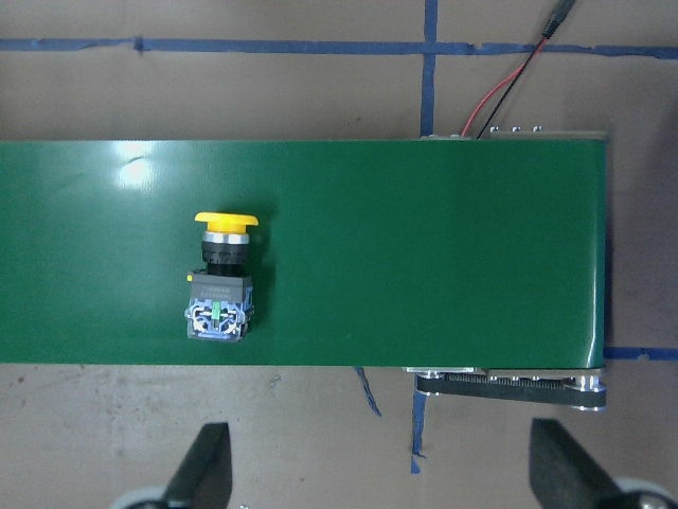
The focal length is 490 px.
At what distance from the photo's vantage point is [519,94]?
0.391 metres

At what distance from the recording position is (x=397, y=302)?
1.079 feet

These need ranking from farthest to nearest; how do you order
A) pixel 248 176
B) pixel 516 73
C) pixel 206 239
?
pixel 516 73 → pixel 248 176 → pixel 206 239

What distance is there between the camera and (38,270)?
333mm

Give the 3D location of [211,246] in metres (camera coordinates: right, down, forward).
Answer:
(-0.084, -0.003, 0.308)

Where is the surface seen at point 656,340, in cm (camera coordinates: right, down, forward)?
(25.2, 7.3, 39.5)

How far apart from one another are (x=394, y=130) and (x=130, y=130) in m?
0.214

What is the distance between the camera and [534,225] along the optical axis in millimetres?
326

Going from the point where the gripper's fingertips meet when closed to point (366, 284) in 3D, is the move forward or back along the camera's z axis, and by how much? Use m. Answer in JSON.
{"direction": "forward", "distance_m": 0.170}

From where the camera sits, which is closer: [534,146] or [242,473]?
[534,146]

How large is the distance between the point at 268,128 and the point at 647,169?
1.006ft

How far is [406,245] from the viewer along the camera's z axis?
32.8 centimetres

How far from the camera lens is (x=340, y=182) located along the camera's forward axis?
32.8 cm

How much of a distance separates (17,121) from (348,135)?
27.2 cm

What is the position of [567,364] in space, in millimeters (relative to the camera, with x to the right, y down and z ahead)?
(147, 75, 324)

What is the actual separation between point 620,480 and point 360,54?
1.333 feet

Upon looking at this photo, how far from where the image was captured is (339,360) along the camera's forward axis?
1.081 feet

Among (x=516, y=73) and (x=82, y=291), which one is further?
(x=516, y=73)

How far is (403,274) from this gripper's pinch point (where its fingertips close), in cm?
17.7

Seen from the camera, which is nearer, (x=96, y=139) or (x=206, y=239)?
(x=206, y=239)

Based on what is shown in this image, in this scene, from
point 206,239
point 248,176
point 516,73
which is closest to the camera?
point 206,239

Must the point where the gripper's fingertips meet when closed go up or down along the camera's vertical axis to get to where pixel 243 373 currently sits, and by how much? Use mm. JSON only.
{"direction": "down", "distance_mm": 41}

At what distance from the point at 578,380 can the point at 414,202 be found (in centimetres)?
16.3

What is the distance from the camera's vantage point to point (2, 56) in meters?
0.399

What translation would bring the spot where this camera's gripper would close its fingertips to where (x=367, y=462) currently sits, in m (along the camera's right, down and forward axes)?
(0.007, 0.114, 0.244)

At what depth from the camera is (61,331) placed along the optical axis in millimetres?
333

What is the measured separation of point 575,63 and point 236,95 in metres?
0.273
